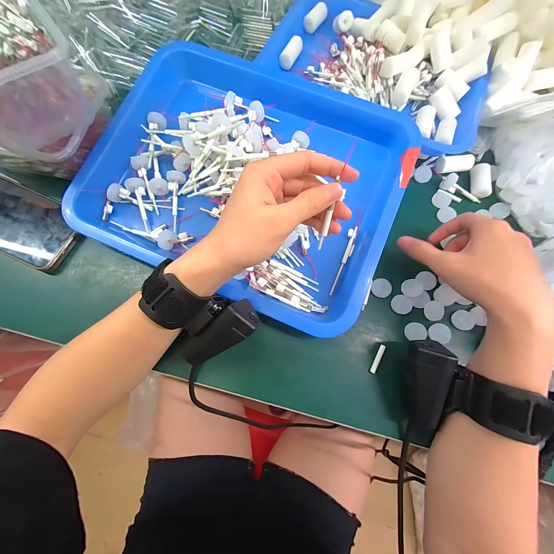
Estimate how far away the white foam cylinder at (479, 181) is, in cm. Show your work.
Edge pixels: (479, 163), (482, 198)
Actual span: about 4.6 cm
Span in pixels = sqrt((482 - 479)^2 + (198 - 163)^2) = 35 px
Focal length: about 240 px
Distance from the camera = focal length * actual span / span in pixels = 240 * 4.6 / 35 = 31.5 cm
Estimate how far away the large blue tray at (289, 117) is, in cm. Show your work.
Edge pixels: (108, 125), (384, 244)
Actual span: about 35.0 cm
Span in pixels = sqrt((384 - 108)^2 + (244 - 125)^2) = 301 px
Distance from the camera = focal length * actual span / span in pixels = 240 * 35.0 / 301 = 27.9 cm
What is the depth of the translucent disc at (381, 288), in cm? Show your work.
Edge pixels: (370, 288), (392, 288)
Actual span: about 2.4 cm
Span in pixels = 392 - 370 = 22 px
Distance from the camera = focal length * actual span / span in pixels = 240 * 2.4 / 22 = 26.2 cm
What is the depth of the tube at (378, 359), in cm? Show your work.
Edge pixels: (384, 344), (371, 373)
Actual span: about 3.3 cm
Span in pixels = sqrt((384 - 371)^2 + (373 - 344)^2) = 32 px
Distance from the camera = focal length * actual span / span in pixels = 240 * 3.3 / 32 = 24.8 cm
